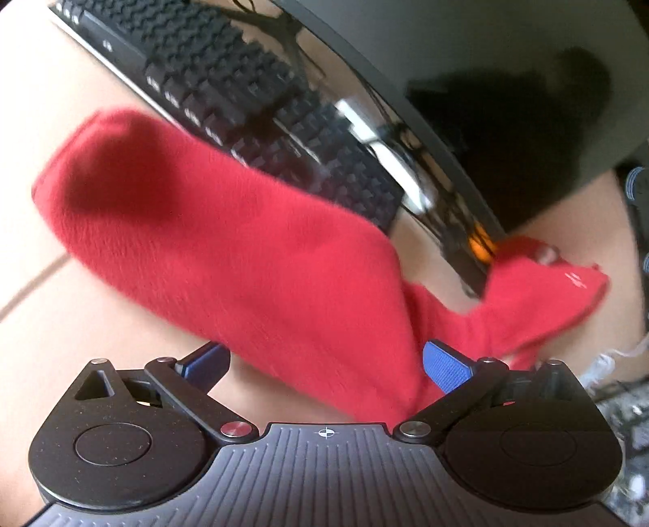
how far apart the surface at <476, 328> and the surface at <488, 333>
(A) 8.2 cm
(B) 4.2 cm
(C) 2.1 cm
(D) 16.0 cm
C
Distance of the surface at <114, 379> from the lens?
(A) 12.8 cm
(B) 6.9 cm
B
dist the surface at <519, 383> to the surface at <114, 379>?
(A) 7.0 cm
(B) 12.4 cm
B
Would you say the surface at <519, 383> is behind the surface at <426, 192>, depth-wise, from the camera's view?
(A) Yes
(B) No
B
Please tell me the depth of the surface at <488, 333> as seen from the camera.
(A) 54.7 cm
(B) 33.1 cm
B
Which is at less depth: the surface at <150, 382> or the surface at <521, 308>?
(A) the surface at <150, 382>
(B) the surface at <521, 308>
A
